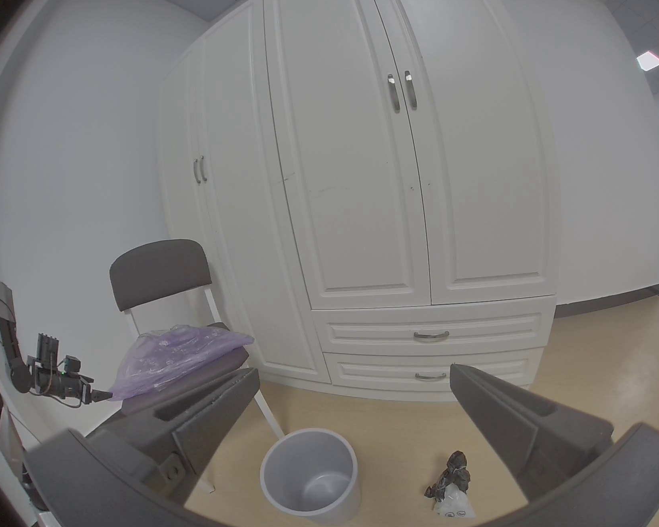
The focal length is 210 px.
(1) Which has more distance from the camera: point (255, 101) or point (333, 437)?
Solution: point (255, 101)
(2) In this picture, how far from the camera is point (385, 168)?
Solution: 20.0 inches
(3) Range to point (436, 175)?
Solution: 18.2 inches
